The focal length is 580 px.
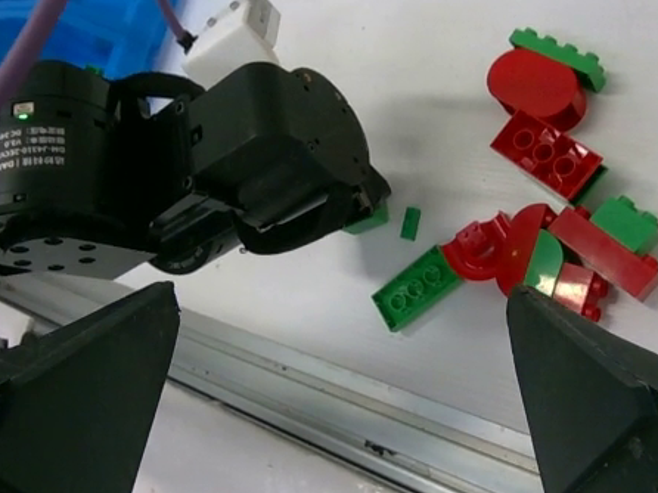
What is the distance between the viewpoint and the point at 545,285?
0.34m

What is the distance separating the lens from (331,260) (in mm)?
467

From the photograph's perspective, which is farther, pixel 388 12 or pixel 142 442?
pixel 388 12

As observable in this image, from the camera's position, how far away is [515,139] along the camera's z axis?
1.158 feet

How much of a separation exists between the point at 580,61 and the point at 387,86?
16.3 cm

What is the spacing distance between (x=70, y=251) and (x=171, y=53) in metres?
0.47

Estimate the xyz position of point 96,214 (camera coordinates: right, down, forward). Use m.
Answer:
(-0.087, -0.012, 0.222)

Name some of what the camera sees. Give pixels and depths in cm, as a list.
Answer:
- green plate [418,290]: 40.8 cm

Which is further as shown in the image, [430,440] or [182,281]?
[182,281]

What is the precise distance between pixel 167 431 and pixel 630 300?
39.9 centimetres

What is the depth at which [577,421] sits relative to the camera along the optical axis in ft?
0.33

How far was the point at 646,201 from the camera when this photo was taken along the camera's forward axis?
0.34m

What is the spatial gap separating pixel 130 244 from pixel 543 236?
232mm

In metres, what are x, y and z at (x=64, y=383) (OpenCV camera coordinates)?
(-0.043, 0.022, 0.098)

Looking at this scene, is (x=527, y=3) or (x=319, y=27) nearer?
(x=527, y=3)

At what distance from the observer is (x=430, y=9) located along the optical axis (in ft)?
1.50

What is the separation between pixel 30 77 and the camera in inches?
8.69

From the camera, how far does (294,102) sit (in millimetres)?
231
